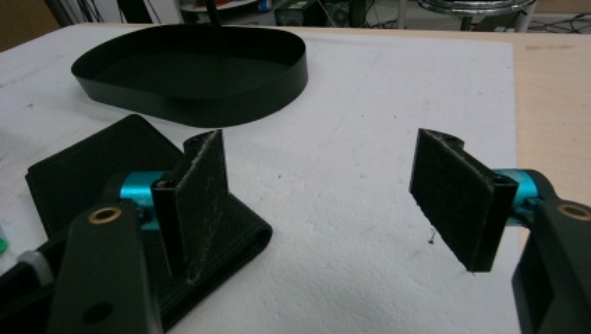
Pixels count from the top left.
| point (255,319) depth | 14.1 cm |
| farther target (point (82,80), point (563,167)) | Point (82,80) |
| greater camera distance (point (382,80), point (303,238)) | Point (382,80) |
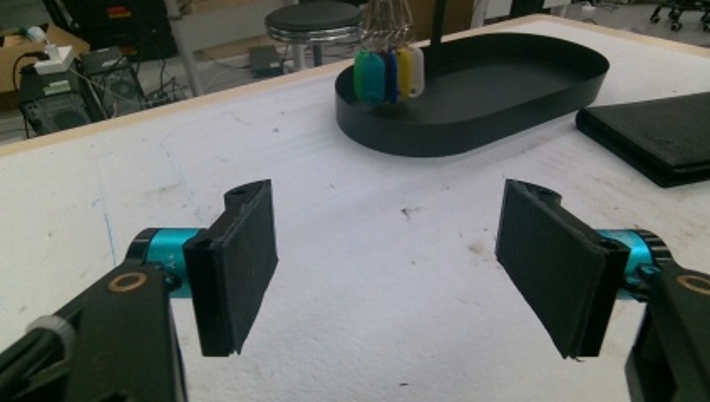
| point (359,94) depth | 33.7 cm |
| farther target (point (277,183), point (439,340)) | Point (277,183) |
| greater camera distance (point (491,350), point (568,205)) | Point (568,205) |
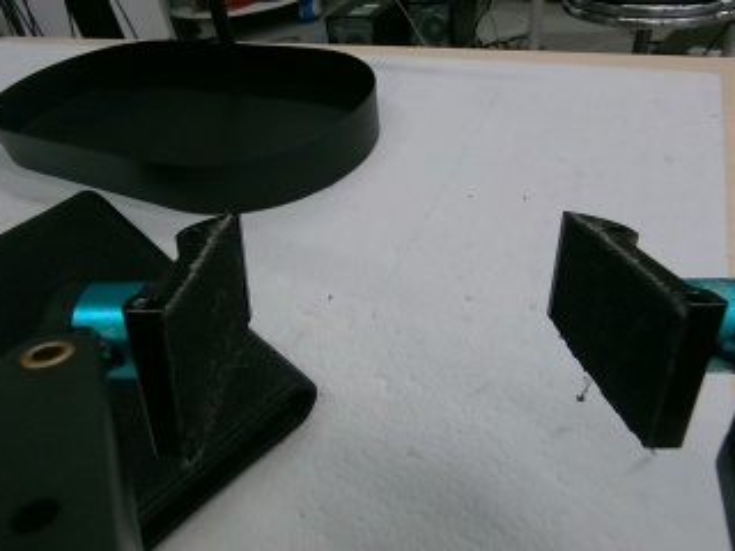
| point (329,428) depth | 16.1 cm |
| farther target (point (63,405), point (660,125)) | Point (660,125) |
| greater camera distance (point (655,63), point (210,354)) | Point (655,63) |
